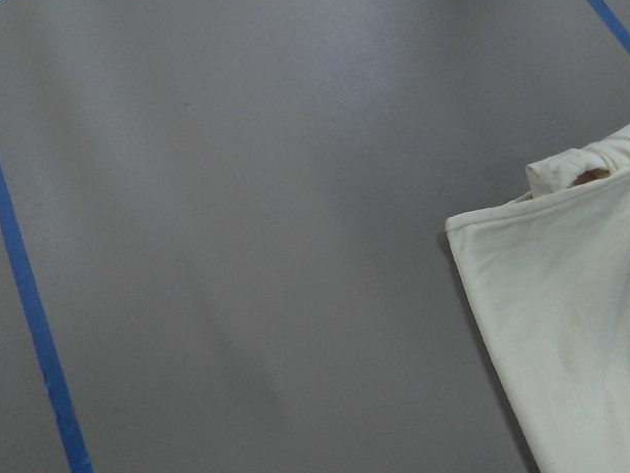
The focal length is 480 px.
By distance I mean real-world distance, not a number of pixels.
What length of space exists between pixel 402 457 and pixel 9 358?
212mm

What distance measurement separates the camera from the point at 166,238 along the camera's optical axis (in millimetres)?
273

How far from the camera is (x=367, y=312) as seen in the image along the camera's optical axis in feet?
0.856

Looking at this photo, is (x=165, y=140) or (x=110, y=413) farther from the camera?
(x=165, y=140)

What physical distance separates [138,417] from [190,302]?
0.208 feet

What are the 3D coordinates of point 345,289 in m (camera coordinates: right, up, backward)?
(0.017, -0.029, -0.265)

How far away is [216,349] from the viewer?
0.255 metres

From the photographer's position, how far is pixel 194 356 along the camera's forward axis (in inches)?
10.00

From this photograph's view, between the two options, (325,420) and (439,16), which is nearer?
(325,420)

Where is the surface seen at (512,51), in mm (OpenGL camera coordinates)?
(129, 121, -311)

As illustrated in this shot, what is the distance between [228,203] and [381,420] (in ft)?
0.480

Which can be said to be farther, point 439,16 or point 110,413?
point 439,16

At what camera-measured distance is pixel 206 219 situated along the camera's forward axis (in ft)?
0.908

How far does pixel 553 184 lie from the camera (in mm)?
282

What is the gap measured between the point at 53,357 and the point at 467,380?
0.220 m

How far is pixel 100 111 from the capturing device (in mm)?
297

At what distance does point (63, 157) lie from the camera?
0.287 m

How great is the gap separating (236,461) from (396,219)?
0.155m

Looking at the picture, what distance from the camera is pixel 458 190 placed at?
28.2 cm

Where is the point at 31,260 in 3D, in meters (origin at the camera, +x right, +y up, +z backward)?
(-0.161, -0.014, -0.269)

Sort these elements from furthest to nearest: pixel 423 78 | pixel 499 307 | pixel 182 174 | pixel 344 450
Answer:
pixel 423 78 > pixel 182 174 > pixel 499 307 > pixel 344 450

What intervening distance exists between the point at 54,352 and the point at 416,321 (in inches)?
7.69

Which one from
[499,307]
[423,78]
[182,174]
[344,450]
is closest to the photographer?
[344,450]
